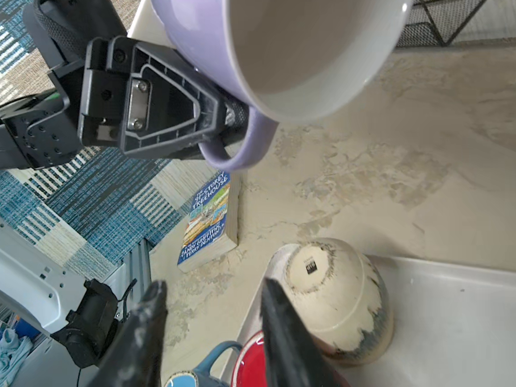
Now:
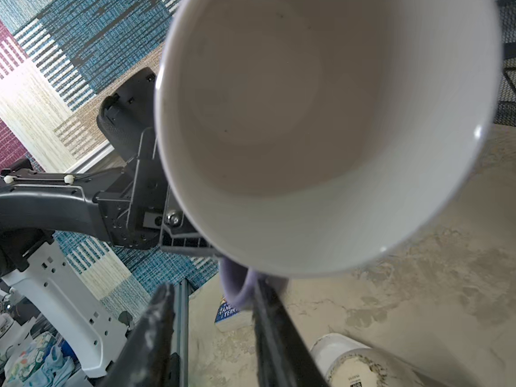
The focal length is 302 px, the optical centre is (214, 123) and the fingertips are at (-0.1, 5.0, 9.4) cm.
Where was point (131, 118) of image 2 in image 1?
[71, 23]
